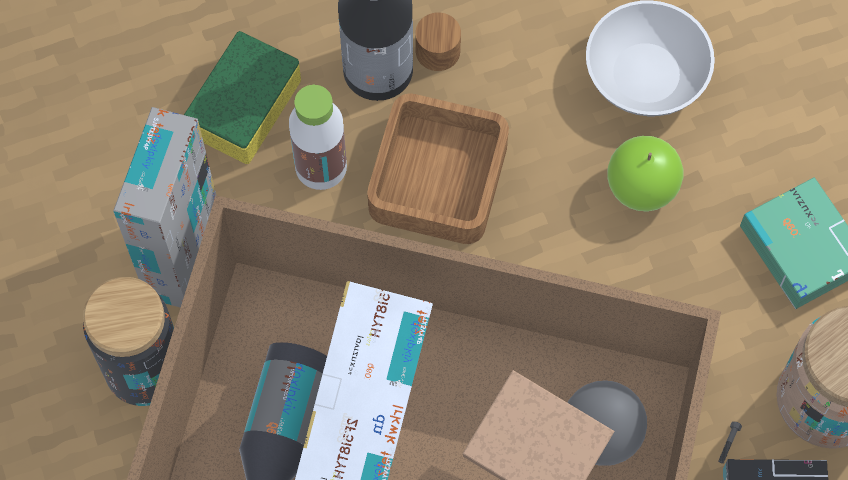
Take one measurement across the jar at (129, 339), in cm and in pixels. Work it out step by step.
Actual size ≈ 6.7 cm
Opposite edges: (83, 325), (166, 351)
Size in pixels = √((166 - 83)² + (351 - 325)²) = 87 px
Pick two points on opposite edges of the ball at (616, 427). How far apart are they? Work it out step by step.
Actual size ≈ 6.4 cm
Opposite edges: (596, 381), (629, 457)
Size in pixels = √((629 - 596)² + (457 - 381)²) = 83 px
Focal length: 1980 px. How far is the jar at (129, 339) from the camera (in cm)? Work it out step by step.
Distance from the camera = focal length × actual size / size in pixels = 1980 × 6.7 / 87 = 152.5 cm
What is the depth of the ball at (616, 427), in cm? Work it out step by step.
Distance from the camera = focal length × actual size / size in pixels = 1980 × 6.4 / 83 = 152.7 cm
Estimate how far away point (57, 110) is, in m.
1.702
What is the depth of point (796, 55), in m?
1.721
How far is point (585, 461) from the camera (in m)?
1.469
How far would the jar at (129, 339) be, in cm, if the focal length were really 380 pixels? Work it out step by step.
Distance from the camera = focal length × actual size / size in pixels = 380 × 6.7 / 87 = 29.3 cm
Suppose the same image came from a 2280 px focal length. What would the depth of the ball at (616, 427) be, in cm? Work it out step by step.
Distance from the camera = focal length × actual size / size in pixels = 2280 × 6.4 / 83 = 175.8 cm
